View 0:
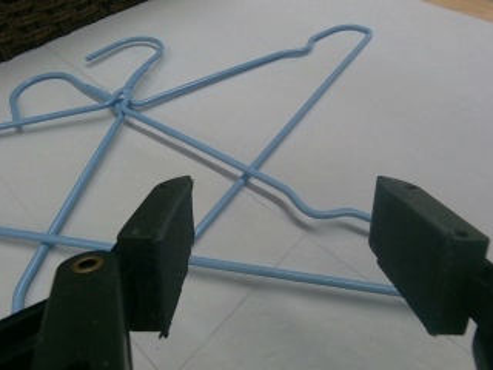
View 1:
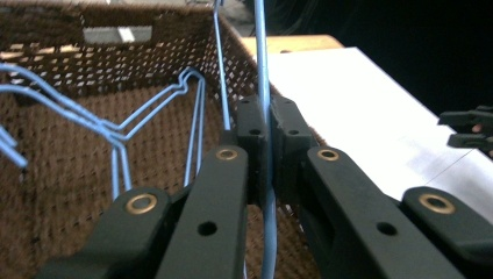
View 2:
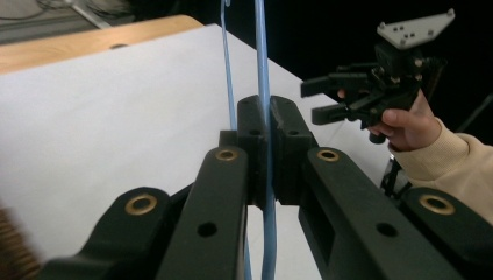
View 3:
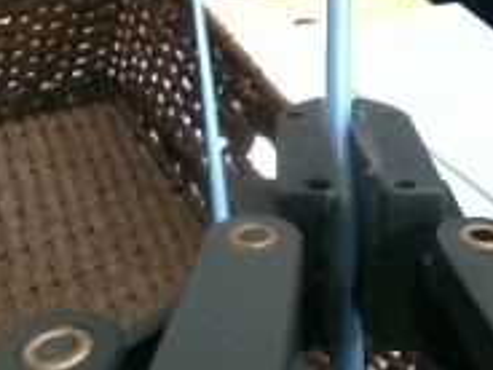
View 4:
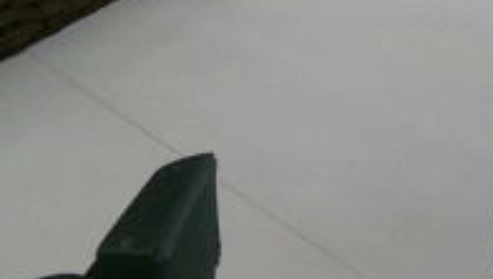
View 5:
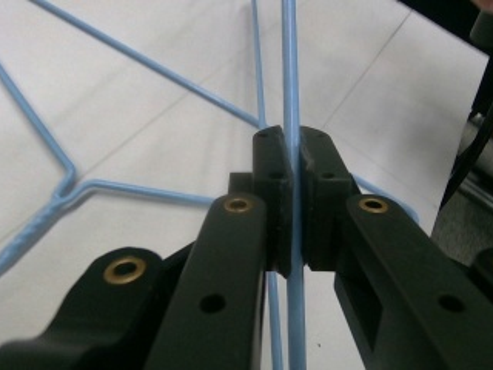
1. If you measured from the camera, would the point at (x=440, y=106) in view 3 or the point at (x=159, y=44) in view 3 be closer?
The point at (x=159, y=44) in view 3
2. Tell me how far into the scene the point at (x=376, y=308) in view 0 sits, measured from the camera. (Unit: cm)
~15.1 cm
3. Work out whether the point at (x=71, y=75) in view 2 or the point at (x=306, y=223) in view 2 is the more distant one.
The point at (x=71, y=75) in view 2
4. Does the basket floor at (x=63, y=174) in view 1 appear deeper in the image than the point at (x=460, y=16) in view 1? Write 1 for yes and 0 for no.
0
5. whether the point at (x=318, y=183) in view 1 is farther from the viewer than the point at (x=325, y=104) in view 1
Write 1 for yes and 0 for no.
0
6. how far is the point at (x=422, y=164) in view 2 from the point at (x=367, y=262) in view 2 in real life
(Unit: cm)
~36.1 cm
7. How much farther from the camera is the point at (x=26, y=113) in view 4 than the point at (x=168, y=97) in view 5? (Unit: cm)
7.5 cm
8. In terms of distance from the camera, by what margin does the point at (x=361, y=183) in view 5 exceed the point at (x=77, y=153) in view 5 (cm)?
~4.1 cm
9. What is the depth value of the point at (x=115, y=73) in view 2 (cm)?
~40.5 cm
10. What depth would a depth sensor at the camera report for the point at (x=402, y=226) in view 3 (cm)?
~8.5 cm
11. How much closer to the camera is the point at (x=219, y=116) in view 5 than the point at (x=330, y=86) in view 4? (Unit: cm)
5.0 cm
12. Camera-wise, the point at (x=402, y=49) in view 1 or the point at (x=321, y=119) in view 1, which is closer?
The point at (x=321, y=119) in view 1
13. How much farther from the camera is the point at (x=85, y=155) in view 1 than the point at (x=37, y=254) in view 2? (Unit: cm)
6.9 cm
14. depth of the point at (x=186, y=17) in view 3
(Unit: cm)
~33.4 cm
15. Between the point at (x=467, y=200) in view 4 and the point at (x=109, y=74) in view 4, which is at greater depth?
The point at (x=109, y=74) in view 4
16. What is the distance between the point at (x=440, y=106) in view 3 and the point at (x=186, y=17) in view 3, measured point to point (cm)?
~31.6 cm
